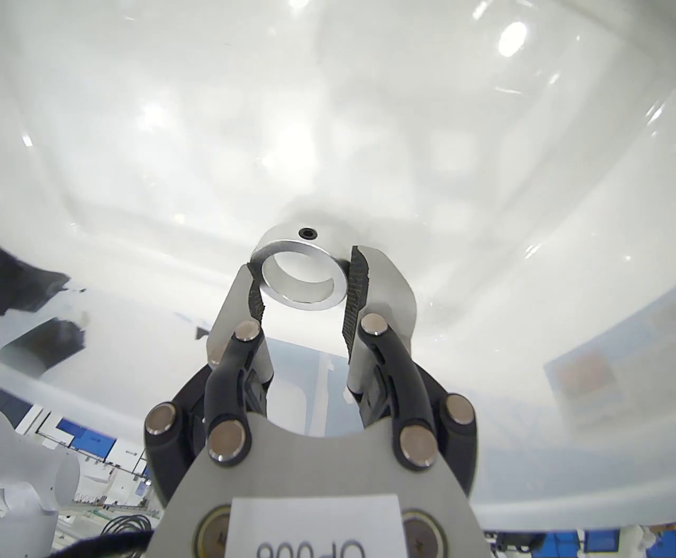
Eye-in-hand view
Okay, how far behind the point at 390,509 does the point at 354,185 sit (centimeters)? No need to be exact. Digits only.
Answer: 7
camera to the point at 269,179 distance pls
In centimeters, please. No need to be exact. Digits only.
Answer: 12
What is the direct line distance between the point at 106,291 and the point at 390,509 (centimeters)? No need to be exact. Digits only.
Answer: 19
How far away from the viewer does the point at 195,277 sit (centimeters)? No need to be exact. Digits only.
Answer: 18
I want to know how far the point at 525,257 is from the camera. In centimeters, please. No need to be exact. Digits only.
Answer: 12
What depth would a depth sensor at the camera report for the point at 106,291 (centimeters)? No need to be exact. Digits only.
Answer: 16
